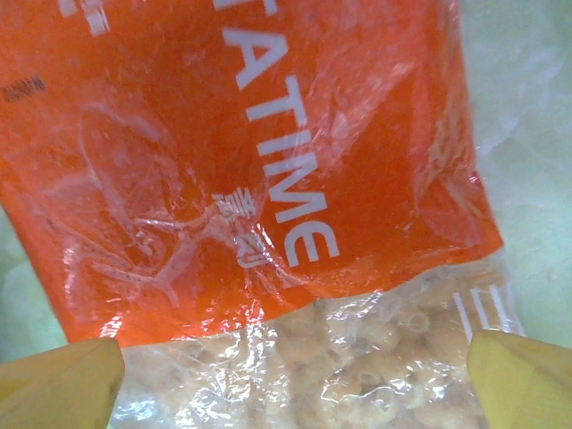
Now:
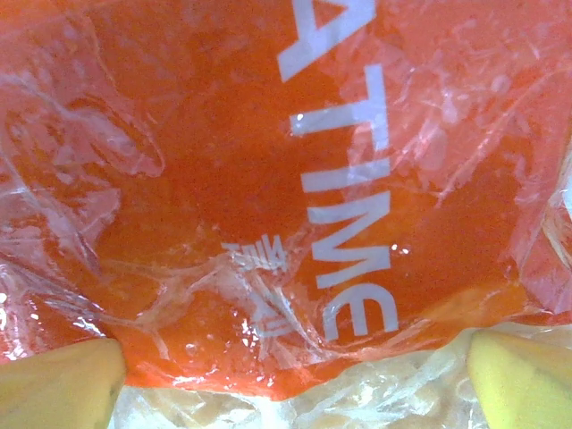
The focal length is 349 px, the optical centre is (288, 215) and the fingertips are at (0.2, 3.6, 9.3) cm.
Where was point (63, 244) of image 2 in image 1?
[112, 212]
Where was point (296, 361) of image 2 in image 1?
[271, 287]
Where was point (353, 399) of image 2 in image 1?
[328, 334]
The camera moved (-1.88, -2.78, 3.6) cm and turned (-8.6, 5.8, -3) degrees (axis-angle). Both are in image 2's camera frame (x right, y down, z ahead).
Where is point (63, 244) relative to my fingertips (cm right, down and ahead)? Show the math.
Match in image 1: (112, 212)
Lens distortion: small
With the camera's turn undone = (112, 212) rotated by (8.6, -5.8, 3) degrees = (64, 146)
Shift in y = 146 − 244 = -98 px
Pixels from centre = 146 − 215 = -69 px
Depth = (focal length × move down − pixels from centre × move ahead) ÷ shift = (349 × (-2.78) − (-69) × 3.6) ÷ (-98) = (-970.22 − (-248.4)) ÷ (-98) = -721.82 ÷ (-98) = 7.4 cm
Right of the camera = (x − centre x) × depth ÷ focal length = (63 − 288) × 7.4 ÷ 349 = -4.8 cm
Down from the camera = (y − centre y) × depth ÷ focal length = (244 − 215) × 7.4 ÷ 349 = 0.6 cm
Offset = (right, down, depth) − fingertips = (-4.8, 0.6, 7.4) − (0.2, 3.6, 9.3) = (-5.0, -3.0, -1.9) cm
Is that point where the fingertips would close? no
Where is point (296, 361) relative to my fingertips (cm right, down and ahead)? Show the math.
Match in image 1: (271, 287)
Lens distortion: small
With the camera's turn undone = (271, 287) rotated by (8.6, -5.8, 3) degrees = (234, 232)
Shift in y = 232 − 361 = -129 px
Pixels from centre = 232 − 215 = 17 px
Depth = (focal length × move down − pixels from centre × move ahead) ÷ shift = (349 × (-2.78) − 17 × 3.6) ÷ (-129) = (-970.22 − 61.2) ÷ (-129) = -1031.42 ÷ (-129) = 8.0 cm
Right of the camera = (x − centre x) × depth ÷ focal length = (296 − 288) × 8.0 ÷ 349 = 0.2 cm
Down from the camera = (y − centre y) × depth ÷ focal length = (361 − 215) × 8.0 ÷ 349 = 3.3 cm
Offset = (right, down, depth) − fingertips = (0.2, 3.3, 8.0) − (0.2, 3.6, 9.3) = (0.0, -0.3, -1.3) cm
Is that point where the fingertips would close? yes
